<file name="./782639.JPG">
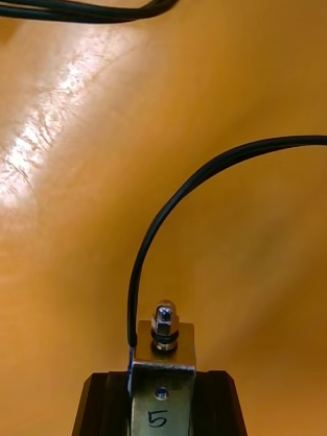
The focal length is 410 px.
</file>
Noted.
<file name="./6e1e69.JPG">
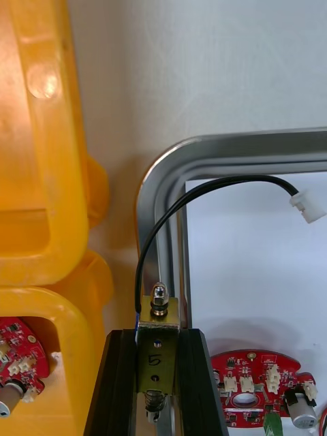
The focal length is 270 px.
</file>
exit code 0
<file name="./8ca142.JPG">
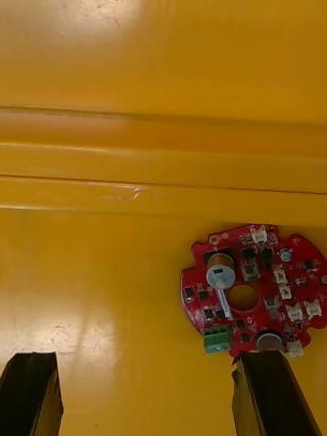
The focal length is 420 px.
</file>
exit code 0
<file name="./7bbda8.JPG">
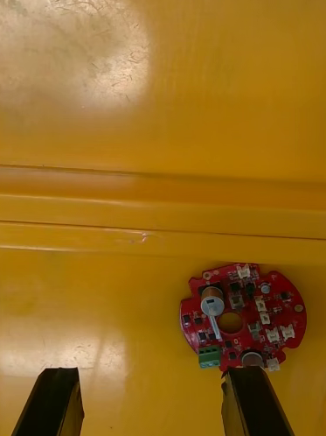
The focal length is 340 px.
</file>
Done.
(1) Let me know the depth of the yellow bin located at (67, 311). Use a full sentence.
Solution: The yellow bin located at (67, 311) is at a depth of 10.4 inches.
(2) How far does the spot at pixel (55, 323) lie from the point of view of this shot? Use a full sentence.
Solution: The camera is separated from the spot at pixel (55, 323) by 10.5 inches.
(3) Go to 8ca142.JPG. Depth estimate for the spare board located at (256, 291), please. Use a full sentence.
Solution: The spare board located at (256, 291) sits 10.4 inches from the camera.
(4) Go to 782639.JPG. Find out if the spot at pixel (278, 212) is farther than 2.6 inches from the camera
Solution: Yes
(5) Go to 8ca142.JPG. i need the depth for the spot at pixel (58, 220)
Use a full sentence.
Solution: The distance from the camera to the spot at pixel (58, 220) is 10.0 inches.
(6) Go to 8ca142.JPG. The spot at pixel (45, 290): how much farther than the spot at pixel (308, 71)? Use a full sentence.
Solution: Behind the spot at pixel (308, 71), at a greater camera distance, sits the spot at pixel (45, 290), by 1.9 inches.
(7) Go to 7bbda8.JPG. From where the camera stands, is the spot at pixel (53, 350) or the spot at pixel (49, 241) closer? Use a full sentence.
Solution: Between the spot at pixel (53, 350) and the spot at pixel (49, 241), the one closer to the camera is the spot at pixel (49, 241).
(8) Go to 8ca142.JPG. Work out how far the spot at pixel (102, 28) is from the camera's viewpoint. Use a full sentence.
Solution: From the look of it, the spot at pixel (102, 28) is 8.4 inches from the camera.
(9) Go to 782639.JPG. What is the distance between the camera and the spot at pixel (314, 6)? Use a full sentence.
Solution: The range from the camera to the spot at pixel (314, 6) is 3.4 inches.
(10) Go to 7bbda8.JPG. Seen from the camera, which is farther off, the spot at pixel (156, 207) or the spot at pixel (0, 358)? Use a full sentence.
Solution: In terms of distance to the camera, between the spot at pixel (156, 207) and the spot at pixel (0, 358) the larger belongs to the spot at pixel (0, 358).
